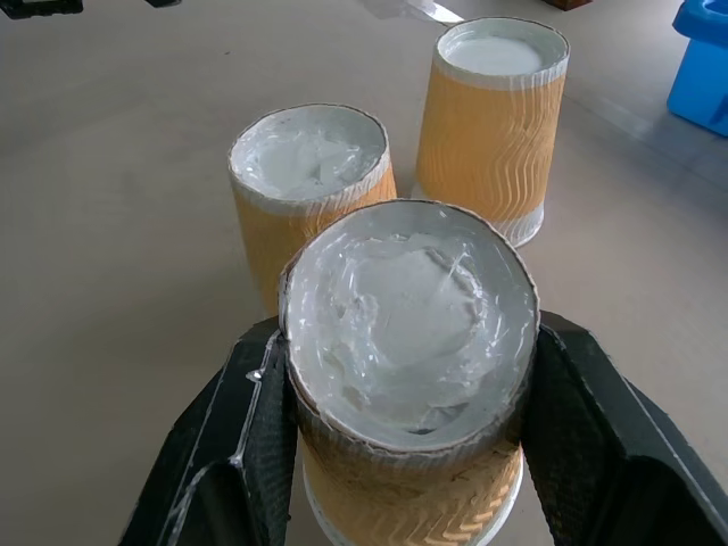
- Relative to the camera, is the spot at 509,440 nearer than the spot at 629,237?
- yep
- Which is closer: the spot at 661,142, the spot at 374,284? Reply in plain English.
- Should be the spot at 374,284.
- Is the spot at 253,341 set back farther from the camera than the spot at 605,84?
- nope
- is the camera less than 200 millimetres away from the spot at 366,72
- nope
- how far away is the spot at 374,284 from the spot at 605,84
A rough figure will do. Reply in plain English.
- Just about 305 millimetres.
